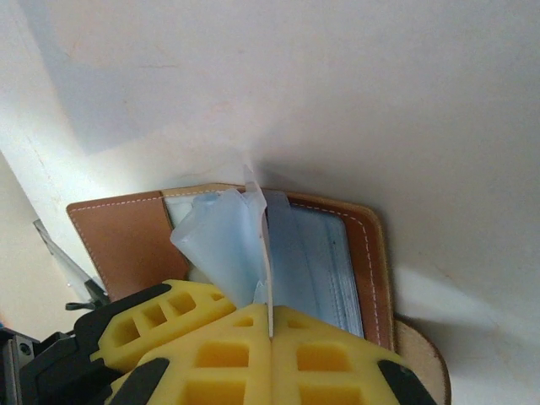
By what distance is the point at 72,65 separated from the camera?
0.573 ft

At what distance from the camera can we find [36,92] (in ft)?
0.780

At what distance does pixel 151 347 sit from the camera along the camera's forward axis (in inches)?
4.83

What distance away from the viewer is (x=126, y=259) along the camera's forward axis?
7.05 inches

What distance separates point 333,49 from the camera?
7.6 cm

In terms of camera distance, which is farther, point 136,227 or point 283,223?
point 136,227

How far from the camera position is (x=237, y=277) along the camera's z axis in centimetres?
12.3

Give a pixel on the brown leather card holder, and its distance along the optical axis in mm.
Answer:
(119, 237), 172 mm

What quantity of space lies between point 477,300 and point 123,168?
183mm

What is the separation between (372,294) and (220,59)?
85 millimetres

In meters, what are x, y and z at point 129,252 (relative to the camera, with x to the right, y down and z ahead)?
(-0.074, 0.027, 0.176)

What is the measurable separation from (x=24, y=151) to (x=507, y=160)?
0.450m

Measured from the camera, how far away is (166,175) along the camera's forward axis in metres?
0.162

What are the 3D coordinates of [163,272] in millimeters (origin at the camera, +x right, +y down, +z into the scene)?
(-56, 37, 176)

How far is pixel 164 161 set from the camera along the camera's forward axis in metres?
0.157

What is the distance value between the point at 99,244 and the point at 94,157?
74 millimetres

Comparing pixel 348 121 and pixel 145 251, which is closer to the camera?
pixel 348 121

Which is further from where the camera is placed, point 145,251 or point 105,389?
point 145,251
